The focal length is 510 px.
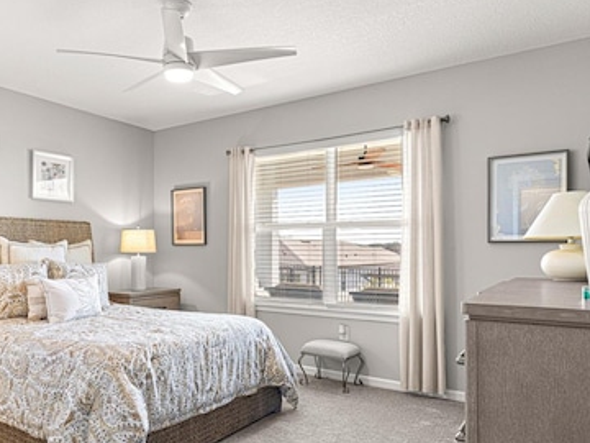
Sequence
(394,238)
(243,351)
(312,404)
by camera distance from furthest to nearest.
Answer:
(394,238)
(312,404)
(243,351)

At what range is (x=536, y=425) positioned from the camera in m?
1.13

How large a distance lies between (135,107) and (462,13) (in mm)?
3087

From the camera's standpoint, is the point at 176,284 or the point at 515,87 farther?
the point at 176,284

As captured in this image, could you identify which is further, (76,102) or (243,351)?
(76,102)

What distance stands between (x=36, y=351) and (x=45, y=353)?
69 mm

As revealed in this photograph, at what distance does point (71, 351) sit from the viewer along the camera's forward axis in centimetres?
245

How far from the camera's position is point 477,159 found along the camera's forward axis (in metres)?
4.30

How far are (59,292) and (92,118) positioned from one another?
2527 millimetres

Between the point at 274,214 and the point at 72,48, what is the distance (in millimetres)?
2532

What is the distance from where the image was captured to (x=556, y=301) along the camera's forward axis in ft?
4.54

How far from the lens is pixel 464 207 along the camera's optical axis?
433 cm

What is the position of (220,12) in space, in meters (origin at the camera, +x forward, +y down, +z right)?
(3.16, -1.27, -0.47)

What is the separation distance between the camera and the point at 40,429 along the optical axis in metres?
2.35

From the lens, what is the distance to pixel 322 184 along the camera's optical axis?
16.6 ft

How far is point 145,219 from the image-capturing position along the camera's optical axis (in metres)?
5.87

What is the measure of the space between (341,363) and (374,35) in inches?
110

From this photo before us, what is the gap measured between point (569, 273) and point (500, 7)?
6.13 feet

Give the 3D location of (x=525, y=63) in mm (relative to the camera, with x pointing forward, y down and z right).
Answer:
(4184, -1157, 1655)

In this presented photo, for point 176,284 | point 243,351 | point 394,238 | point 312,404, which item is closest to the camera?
point 243,351

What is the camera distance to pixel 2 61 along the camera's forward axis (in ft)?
12.1

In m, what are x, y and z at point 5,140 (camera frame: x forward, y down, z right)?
(4.22, -0.73, -2.57)
